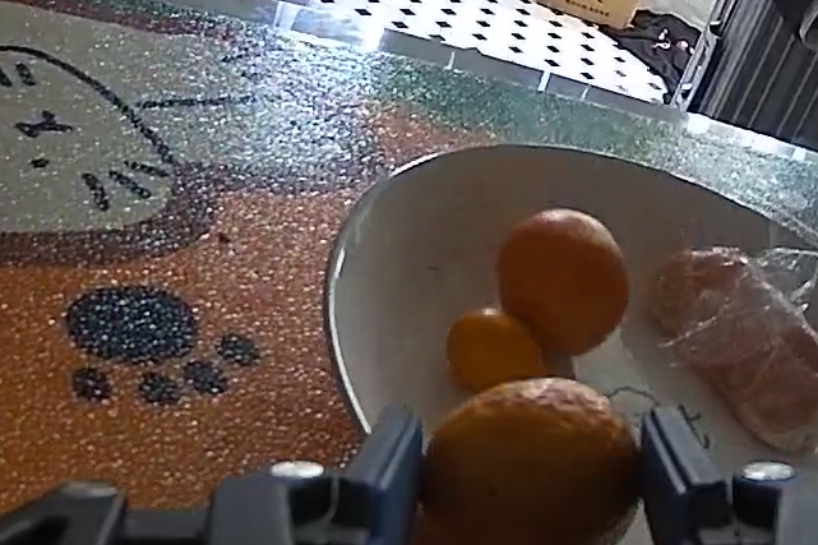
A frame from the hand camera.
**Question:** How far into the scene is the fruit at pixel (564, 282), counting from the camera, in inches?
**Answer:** 10.2

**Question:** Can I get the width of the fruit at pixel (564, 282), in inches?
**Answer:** 1.6

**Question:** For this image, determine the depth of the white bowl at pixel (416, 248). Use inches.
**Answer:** 10.5

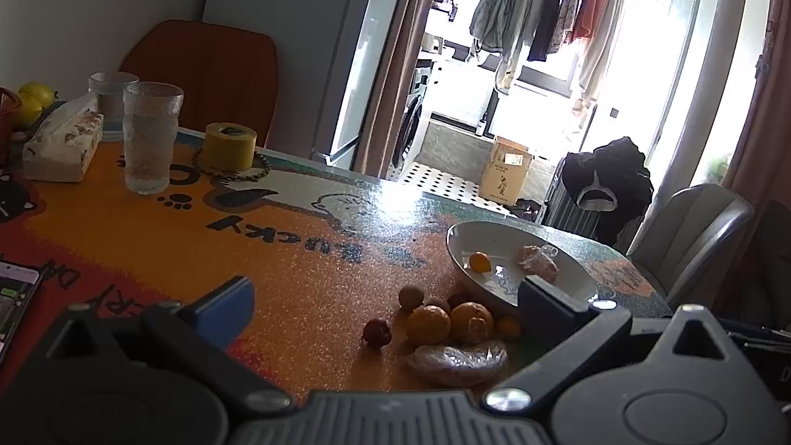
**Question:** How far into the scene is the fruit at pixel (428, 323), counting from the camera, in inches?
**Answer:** 13.2

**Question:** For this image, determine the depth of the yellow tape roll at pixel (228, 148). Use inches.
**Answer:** 21.9

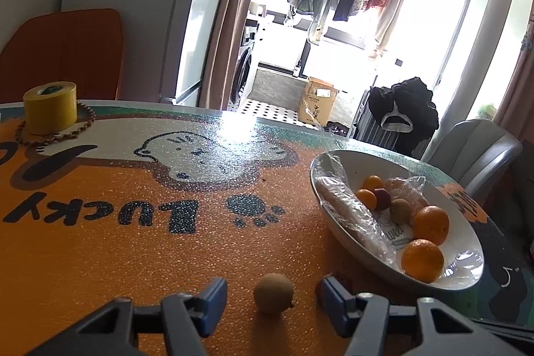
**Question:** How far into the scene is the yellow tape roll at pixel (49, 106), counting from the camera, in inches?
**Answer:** 9.4

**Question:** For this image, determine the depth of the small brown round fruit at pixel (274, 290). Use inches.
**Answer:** 6.4

